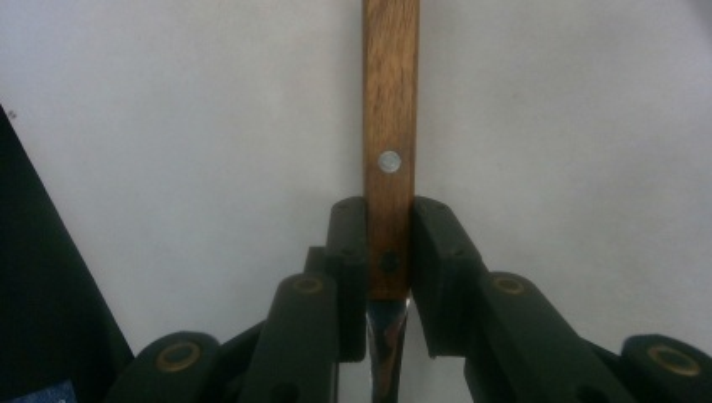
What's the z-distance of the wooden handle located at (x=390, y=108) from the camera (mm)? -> 82 millimeters
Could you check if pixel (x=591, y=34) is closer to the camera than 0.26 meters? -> yes
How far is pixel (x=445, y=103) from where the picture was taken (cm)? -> 12.1 centimeters
